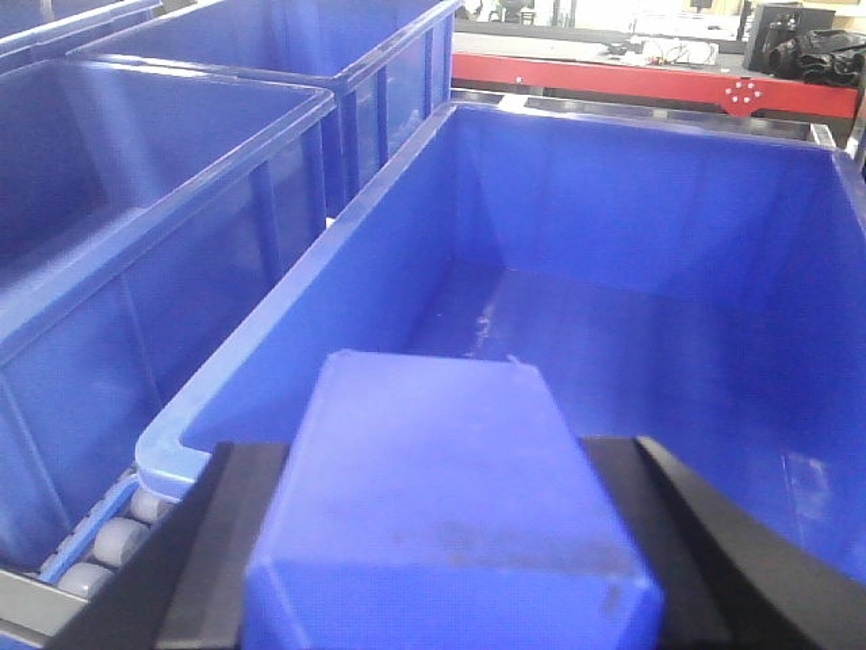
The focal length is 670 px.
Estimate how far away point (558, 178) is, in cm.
63.6
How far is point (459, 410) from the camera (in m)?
0.094
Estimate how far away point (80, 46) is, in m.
0.801
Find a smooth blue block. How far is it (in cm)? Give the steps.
Pixel: (440, 489)
Endpoints: (272, 501), (609, 501)
Span in the image = 609 − 272 = 337 px
Real span ≈ 3.8 cm
Depth = focal length × real span ÷ span in the image = 670 × 3.8 ÷ 337 = 7.6 cm
